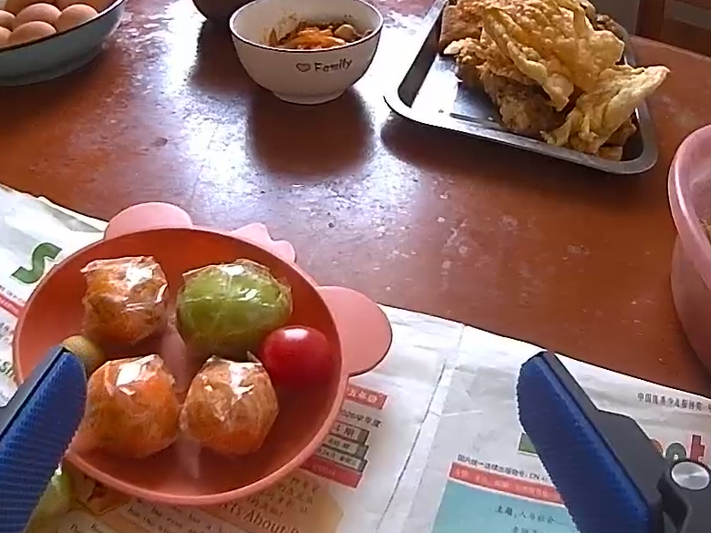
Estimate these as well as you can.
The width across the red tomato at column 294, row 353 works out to 2.9 cm.
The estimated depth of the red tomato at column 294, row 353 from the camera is 21.9 cm.
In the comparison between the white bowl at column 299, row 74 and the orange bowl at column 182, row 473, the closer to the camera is the orange bowl.
